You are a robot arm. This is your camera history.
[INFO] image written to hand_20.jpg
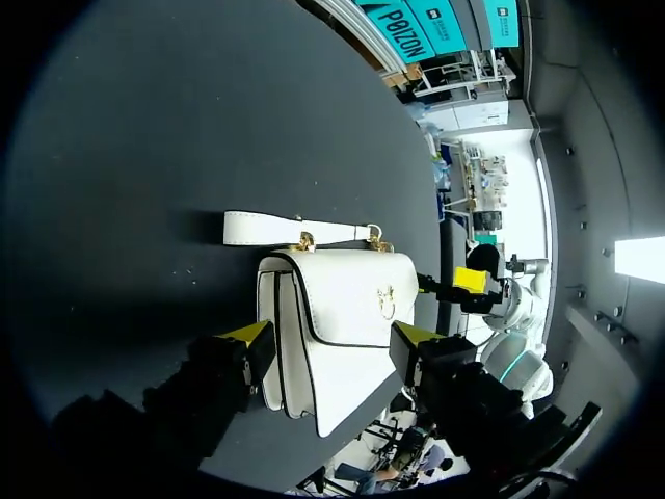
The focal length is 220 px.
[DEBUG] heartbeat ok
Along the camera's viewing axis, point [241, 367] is 0.069 metres out.
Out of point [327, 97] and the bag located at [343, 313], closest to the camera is the bag located at [343, 313].
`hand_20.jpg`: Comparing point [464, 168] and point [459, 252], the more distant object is point [464, 168].
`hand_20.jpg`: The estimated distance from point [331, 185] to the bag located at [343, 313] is 0.141 metres.
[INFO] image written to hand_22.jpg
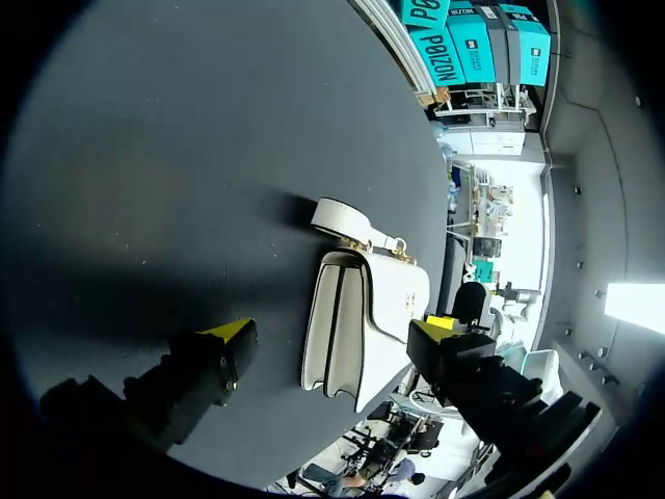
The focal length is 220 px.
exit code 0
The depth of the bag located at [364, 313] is 0.158 metres.
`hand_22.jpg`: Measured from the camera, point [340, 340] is 0.168 metres away.
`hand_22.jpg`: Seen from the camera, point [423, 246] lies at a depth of 0.465 metres.
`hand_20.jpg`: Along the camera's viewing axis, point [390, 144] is 0.377 metres out.
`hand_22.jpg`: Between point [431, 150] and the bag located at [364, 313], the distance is 0.534 metres.
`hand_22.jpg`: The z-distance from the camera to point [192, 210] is 0.104 metres.
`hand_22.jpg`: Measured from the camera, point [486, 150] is 3.319 metres away.
